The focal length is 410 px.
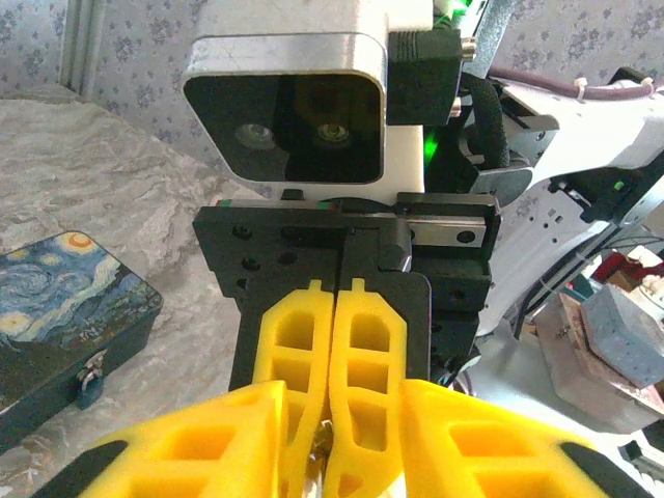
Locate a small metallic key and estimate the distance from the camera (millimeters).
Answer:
(320,445), 101 millimeters

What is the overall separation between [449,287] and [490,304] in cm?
37.7

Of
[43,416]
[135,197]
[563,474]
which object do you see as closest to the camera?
[563,474]

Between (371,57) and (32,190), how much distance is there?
24.15 inches

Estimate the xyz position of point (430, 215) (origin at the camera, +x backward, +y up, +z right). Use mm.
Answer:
(-138, 12, 32)

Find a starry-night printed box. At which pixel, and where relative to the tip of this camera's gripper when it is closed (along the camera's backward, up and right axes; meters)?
(52, 312), offset (-0.255, -0.020, -0.247)

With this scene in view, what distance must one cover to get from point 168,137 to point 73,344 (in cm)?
60.1

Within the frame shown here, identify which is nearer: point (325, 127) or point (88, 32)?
point (325, 127)

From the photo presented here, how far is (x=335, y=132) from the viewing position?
0.305 ft

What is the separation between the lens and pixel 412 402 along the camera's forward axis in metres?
0.08

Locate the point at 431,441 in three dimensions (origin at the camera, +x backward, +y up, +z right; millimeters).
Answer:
(-64, -30, 15)

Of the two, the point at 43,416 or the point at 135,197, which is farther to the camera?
the point at 135,197

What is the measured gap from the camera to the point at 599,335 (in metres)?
0.77

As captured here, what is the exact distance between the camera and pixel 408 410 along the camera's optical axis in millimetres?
79

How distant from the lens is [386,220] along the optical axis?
0.423ft

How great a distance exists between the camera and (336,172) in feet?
0.35

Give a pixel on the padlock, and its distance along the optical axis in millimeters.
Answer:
(89, 385), 364 millimeters

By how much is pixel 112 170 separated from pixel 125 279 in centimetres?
31.0

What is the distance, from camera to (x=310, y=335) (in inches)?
4.60

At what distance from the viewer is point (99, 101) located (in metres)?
0.82
